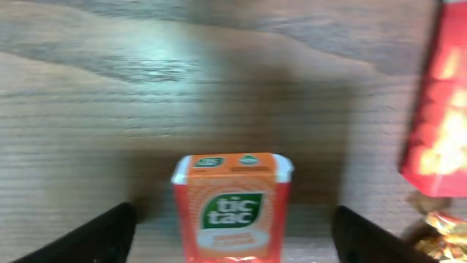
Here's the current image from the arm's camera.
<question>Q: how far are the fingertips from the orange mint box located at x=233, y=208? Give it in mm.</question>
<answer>19 mm.</answer>
